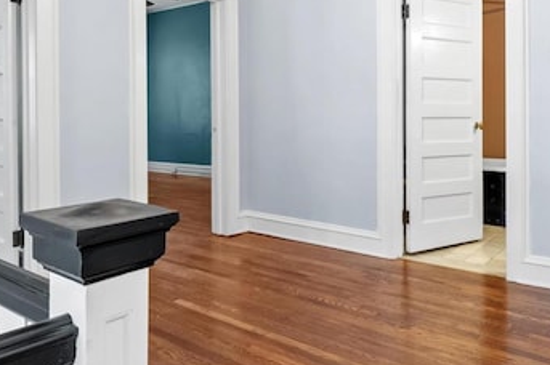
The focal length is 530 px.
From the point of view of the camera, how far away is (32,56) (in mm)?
3218

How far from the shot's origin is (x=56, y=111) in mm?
3311

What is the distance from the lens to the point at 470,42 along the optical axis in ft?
13.0

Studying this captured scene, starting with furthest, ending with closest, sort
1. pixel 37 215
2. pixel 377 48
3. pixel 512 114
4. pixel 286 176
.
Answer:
1. pixel 286 176
2. pixel 377 48
3. pixel 512 114
4. pixel 37 215

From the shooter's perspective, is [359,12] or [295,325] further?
[359,12]

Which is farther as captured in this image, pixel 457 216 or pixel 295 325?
pixel 457 216

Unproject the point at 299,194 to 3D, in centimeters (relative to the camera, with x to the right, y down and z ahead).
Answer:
(20, 9, 425)

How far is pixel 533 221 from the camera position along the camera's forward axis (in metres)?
3.05

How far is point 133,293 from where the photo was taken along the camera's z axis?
80 centimetres

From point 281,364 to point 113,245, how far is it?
5.20 feet

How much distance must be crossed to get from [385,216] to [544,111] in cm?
128

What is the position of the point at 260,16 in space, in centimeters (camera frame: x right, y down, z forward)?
(-12, -140, 432)

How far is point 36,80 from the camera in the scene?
3221 millimetres

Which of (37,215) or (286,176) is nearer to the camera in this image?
(37,215)

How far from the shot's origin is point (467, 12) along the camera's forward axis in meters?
3.92

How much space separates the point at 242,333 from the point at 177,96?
22.0 ft

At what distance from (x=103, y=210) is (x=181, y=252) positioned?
3208 millimetres

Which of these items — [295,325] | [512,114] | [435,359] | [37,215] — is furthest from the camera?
[512,114]

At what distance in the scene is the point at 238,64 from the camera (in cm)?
443

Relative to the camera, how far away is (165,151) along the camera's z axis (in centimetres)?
904

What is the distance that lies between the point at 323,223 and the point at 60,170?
6.22 feet

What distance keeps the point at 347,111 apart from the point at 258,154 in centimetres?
97

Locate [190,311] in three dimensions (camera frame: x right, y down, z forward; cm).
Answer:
(-42, 64, 279)
